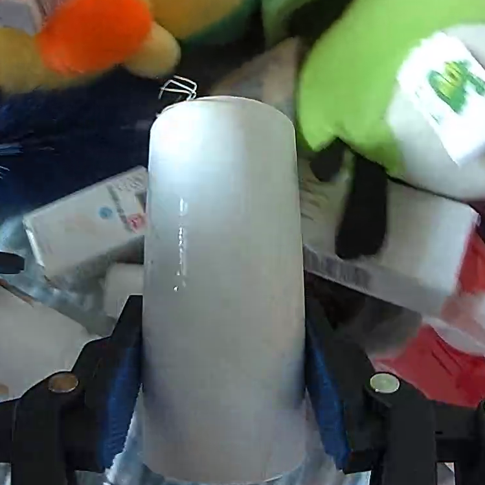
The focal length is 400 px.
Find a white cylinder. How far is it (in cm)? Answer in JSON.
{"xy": [224, 260], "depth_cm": 9.7}
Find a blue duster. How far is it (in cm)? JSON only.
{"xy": [13, 144], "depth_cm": 17.1}
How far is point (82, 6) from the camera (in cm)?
13.8
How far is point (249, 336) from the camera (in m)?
0.093
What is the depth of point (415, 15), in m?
0.119
